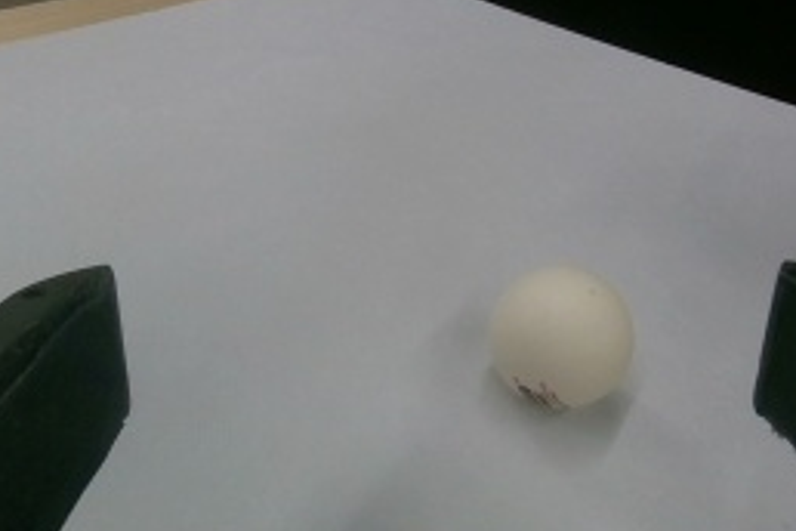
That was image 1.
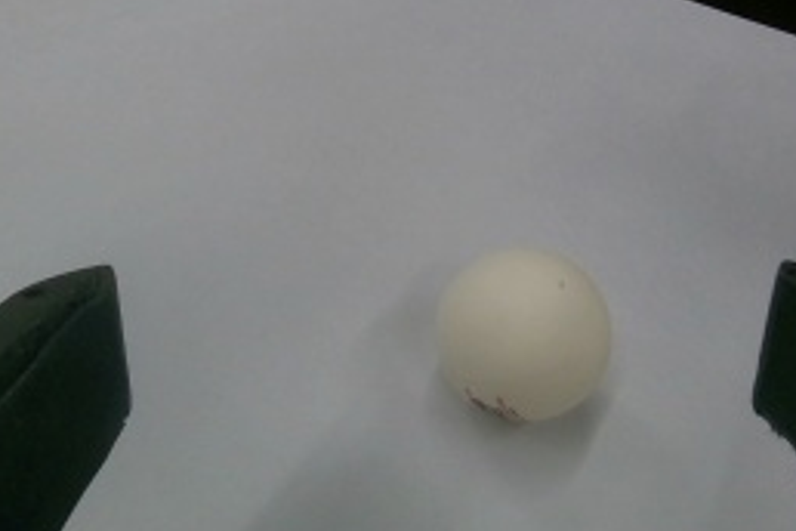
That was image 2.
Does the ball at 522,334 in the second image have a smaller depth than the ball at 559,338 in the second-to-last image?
yes
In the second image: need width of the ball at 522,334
1.5 in
